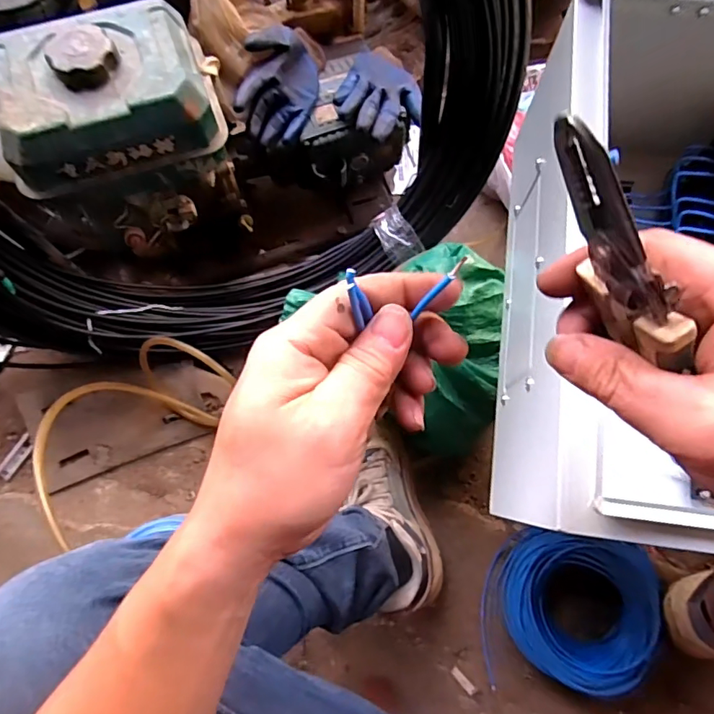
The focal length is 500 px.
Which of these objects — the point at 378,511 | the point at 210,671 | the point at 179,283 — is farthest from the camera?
the point at 179,283

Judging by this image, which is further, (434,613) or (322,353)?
(434,613)

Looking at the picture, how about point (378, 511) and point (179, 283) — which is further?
point (179, 283)

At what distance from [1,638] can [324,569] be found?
0.26m

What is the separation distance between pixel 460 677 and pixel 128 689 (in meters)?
0.60

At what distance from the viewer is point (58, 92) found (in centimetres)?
54.2

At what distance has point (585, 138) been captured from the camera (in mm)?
137

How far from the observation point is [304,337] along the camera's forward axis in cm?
19.7

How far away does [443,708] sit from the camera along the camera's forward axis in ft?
2.14

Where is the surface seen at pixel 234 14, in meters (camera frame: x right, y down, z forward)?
(-0.160, -0.445, 0.647)

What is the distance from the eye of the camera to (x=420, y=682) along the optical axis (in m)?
0.66

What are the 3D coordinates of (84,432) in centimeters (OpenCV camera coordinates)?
(-40.0, 11.1, 73.2)

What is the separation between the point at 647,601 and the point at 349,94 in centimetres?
77.4

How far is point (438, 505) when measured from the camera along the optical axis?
0.74m

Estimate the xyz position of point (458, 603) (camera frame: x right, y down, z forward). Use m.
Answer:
(0.141, 0.343, 0.695)

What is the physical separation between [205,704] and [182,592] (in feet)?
0.25

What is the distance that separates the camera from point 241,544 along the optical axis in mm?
186

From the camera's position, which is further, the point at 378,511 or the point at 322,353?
the point at 378,511

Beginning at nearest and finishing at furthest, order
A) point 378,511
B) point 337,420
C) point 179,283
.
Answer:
point 337,420 → point 378,511 → point 179,283

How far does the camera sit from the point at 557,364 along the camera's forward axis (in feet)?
0.67

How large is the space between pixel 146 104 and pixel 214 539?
522 mm

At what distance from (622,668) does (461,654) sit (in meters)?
0.20

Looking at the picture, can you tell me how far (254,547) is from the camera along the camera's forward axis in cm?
18.8
